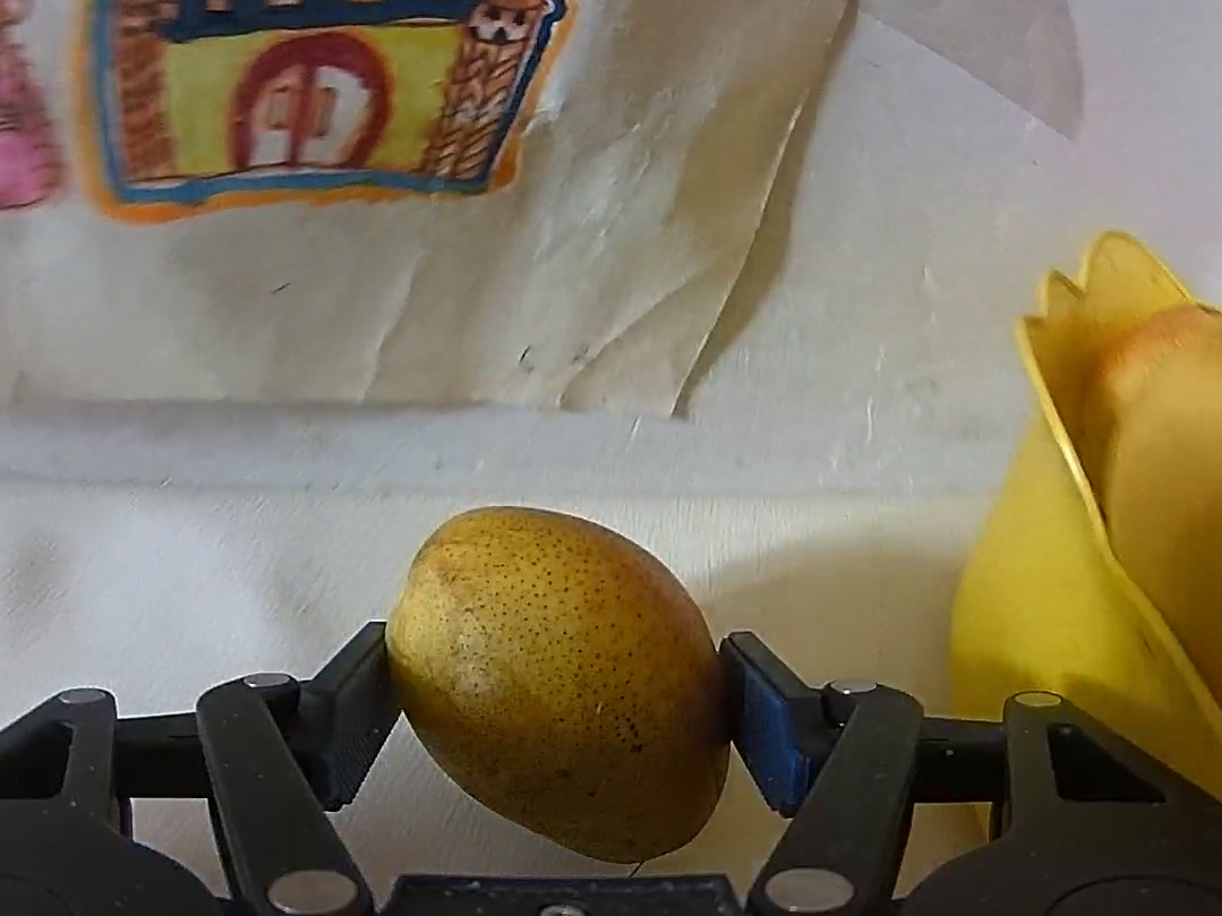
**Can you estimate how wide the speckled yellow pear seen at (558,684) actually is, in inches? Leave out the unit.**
2.1

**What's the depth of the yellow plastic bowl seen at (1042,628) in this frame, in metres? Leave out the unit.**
0.136

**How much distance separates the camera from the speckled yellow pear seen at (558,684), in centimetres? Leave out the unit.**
11.1

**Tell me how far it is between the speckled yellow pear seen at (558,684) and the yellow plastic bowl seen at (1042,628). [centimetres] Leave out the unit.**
9.2

